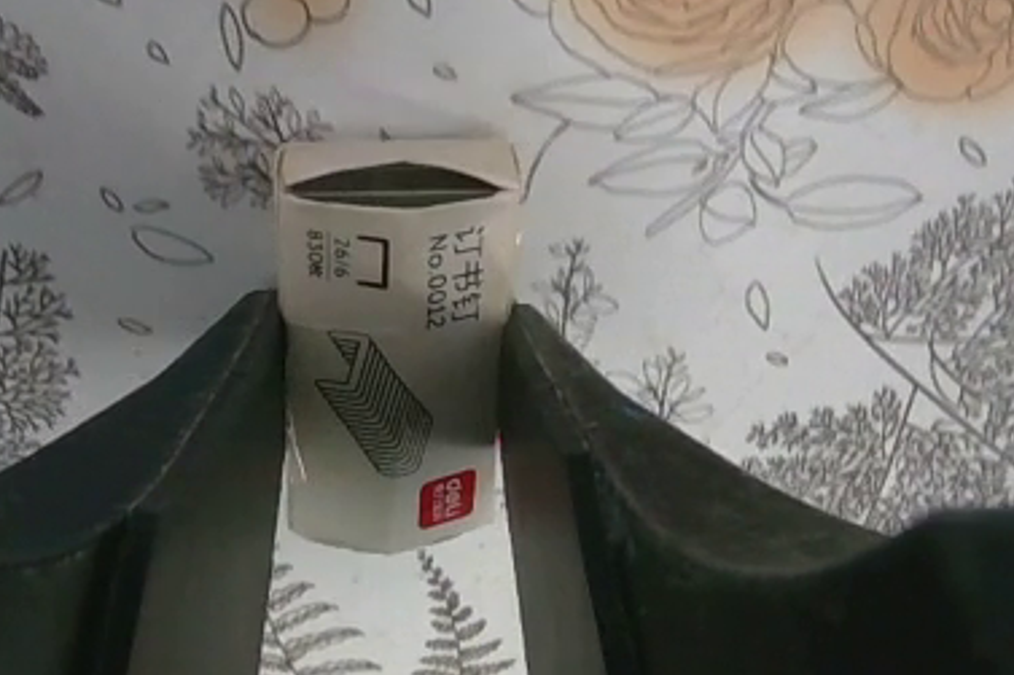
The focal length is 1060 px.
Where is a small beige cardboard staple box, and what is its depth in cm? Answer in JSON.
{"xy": [396, 227], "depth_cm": 12.8}
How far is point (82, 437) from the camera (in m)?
0.092
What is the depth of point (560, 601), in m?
0.091
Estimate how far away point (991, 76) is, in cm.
14.6
